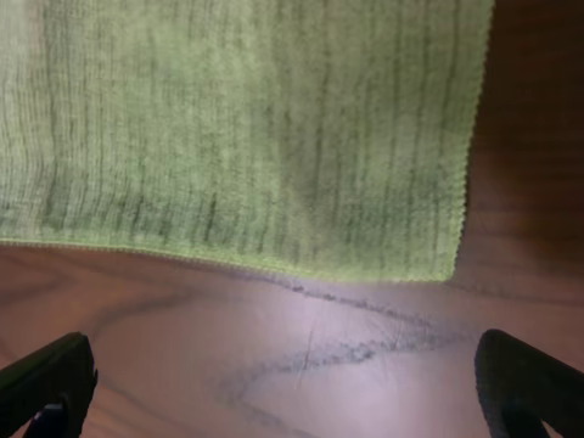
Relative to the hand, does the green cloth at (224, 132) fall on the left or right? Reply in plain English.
To grasp the green cloth, the jaws have to slide left.
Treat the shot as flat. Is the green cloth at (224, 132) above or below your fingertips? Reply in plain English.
In the shot, the green cloth at (224, 132) is above the fingertips.
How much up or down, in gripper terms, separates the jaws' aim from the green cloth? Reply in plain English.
In the wrist camera image, the vertical offset of the green cloth from the gripper's pointing line is 0.037 meters up.
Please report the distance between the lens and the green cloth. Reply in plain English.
The green cloth appears at a camera distance of 0.155 meters.
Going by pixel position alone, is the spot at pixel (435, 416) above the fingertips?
No.
